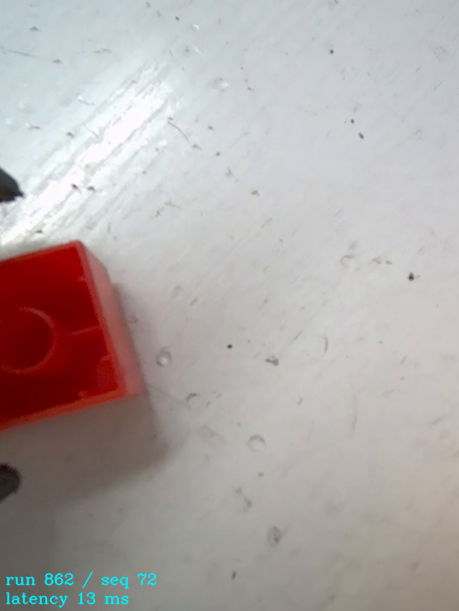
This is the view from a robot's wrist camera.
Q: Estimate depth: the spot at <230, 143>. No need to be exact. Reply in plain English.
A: The spot at <230, 143> lies at roughly 0.12 metres from the camera.
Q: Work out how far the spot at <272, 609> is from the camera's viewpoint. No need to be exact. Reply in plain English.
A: Measured from the camera, the spot at <272, 609> is 0.10 metres away.
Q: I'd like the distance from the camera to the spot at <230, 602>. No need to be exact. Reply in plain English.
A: The camera is separated from the spot at <230, 602> by 0.10 metres.
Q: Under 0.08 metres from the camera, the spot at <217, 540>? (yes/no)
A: No
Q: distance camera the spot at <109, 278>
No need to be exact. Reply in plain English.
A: Measured from the camera, the spot at <109, 278> is 0.11 metres away.
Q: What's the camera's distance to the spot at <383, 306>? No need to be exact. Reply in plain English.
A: Judging by eye, the spot at <383, 306> is 0.11 metres from the camera.
